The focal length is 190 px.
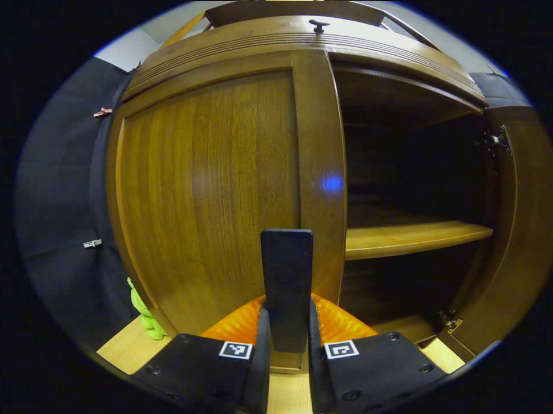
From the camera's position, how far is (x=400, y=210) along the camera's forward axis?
1.120ft

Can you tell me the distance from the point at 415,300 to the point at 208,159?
1.833 ft

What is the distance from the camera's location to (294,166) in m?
0.136

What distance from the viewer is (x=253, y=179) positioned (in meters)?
0.142

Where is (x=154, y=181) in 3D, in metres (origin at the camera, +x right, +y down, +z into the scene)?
(-0.122, -0.029, 0.154)

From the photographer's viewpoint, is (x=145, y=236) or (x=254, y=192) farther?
(x=145, y=236)

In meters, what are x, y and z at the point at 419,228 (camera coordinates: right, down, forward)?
(0.210, 0.035, 0.211)

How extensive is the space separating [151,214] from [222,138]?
11.5 cm

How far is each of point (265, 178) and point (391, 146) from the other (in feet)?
1.582

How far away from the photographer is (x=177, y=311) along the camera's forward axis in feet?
0.610

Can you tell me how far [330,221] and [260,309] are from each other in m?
0.090

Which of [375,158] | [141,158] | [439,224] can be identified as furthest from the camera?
[375,158]

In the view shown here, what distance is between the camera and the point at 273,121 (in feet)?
0.432

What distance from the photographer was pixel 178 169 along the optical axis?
0.148m

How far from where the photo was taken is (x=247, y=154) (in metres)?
0.139

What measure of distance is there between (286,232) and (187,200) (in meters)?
0.102

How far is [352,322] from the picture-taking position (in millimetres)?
81

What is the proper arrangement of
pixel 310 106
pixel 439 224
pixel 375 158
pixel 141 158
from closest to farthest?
pixel 310 106 < pixel 141 158 < pixel 439 224 < pixel 375 158

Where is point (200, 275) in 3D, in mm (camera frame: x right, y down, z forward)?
(-79, 79, 166)

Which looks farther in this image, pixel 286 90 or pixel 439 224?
pixel 439 224

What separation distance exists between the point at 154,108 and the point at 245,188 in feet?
0.498

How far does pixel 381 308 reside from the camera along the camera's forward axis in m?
0.355
